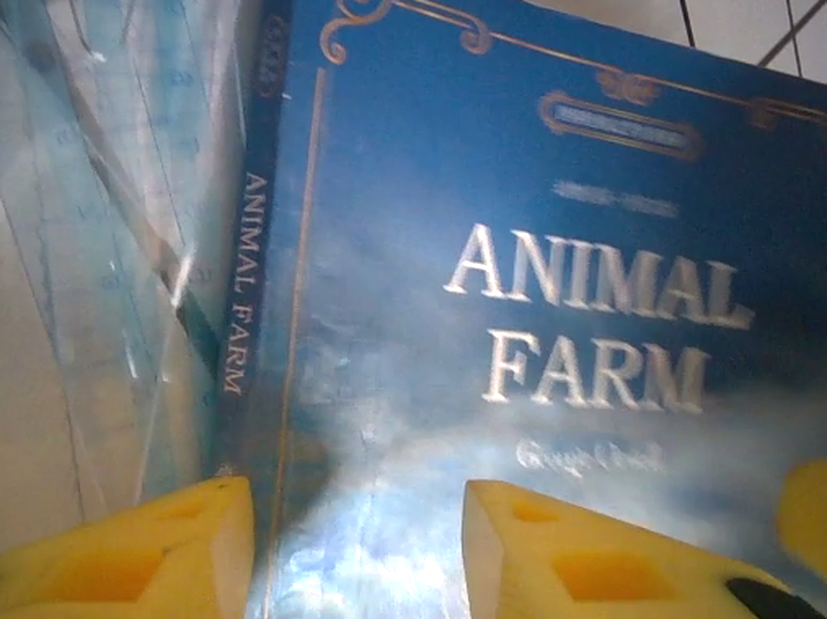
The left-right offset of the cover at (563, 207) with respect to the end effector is 4 centimetres right.
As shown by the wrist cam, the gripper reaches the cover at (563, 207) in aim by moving up.
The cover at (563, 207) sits 12 centimetres from the camera.
